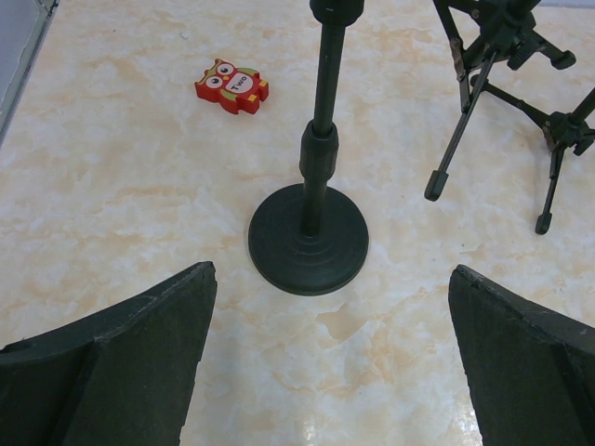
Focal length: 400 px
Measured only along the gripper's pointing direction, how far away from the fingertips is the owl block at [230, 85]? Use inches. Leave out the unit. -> 12.3
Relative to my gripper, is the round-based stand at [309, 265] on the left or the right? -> left
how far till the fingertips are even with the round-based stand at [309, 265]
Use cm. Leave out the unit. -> 11.5
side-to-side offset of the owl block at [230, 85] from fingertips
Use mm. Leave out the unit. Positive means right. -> -107
